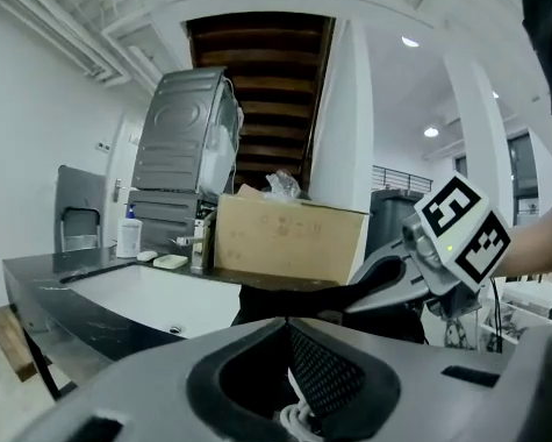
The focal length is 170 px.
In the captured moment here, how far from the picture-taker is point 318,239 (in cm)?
59.0

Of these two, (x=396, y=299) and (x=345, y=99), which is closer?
(x=396, y=299)

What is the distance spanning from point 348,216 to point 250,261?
382 millimetres

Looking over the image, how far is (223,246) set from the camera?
0.63 meters

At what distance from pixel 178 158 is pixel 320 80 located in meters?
1.53

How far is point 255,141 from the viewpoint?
2210 mm

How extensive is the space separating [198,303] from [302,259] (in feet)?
1.25

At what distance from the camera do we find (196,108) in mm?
919

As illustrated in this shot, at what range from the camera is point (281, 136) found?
79.73 inches

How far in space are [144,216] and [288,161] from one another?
75.34 inches

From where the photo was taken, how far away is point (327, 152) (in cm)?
153.9

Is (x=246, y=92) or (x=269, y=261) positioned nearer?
(x=269, y=261)

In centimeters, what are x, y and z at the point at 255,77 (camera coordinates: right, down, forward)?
(-23.4, -152.2, 157.4)

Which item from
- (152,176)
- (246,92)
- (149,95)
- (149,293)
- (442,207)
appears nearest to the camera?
(442,207)

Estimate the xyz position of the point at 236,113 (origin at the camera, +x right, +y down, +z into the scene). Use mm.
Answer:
(-324, -873, 1293)

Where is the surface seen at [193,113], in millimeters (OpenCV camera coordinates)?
(-496, -648, 919)

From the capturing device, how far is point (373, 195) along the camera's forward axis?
993 millimetres

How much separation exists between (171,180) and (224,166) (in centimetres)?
35.2

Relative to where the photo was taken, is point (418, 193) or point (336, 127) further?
point (336, 127)

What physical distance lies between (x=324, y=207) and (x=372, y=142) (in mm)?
561

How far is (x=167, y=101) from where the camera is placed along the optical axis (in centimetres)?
93.1

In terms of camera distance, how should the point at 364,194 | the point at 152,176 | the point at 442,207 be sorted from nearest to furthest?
1. the point at 442,207
2. the point at 364,194
3. the point at 152,176

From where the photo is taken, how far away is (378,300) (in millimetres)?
157
